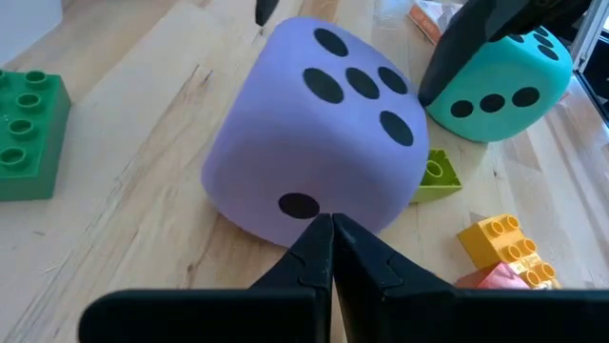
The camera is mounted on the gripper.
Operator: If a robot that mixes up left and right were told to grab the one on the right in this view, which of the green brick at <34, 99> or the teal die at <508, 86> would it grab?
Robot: The green brick.
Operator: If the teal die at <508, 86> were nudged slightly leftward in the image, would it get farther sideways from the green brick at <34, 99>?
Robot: No.
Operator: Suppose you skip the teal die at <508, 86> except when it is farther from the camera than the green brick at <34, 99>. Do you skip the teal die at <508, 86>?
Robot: No.
